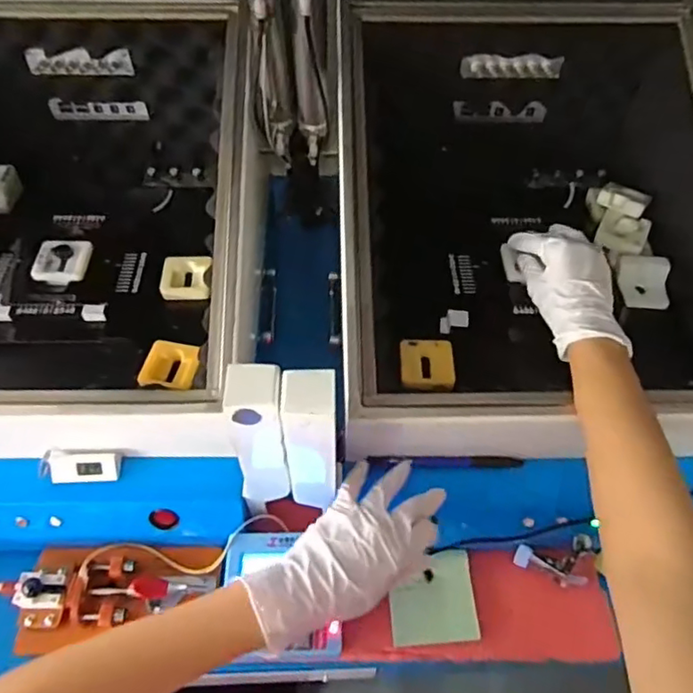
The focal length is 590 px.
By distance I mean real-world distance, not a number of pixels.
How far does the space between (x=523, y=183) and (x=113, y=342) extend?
1.724 ft

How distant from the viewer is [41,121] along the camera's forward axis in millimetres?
718

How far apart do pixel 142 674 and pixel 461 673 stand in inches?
32.48

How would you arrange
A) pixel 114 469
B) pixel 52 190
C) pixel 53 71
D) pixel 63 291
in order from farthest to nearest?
1. pixel 52 190
2. pixel 53 71
3. pixel 63 291
4. pixel 114 469

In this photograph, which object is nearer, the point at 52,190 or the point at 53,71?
the point at 53,71

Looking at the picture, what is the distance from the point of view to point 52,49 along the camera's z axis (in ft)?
2.081

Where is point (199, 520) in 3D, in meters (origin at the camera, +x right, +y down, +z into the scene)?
(-0.134, 0.160, 0.544)

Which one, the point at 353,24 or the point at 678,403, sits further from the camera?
the point at 353,24

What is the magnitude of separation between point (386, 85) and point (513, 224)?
21.3cm

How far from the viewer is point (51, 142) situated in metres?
0.738

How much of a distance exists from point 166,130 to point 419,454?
511 millimetres

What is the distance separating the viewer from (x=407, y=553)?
446 mm

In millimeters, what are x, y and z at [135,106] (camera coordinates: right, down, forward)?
(-250, -285, 706)

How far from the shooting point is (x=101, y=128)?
0.731 meters

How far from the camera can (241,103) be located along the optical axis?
0.585m

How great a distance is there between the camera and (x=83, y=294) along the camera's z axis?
1.930 ft

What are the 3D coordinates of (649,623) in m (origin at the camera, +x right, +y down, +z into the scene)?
(0.173, 0.157, 0.338)

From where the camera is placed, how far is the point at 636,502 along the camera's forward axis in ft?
1.266

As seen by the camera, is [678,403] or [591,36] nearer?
[678,403]

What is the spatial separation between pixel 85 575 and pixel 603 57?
2.474 feet

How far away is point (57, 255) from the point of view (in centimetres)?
61.3

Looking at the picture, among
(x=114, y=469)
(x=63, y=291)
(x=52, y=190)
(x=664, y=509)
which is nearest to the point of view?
(x=664, y=509)

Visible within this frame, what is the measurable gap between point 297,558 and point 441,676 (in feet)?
2.583
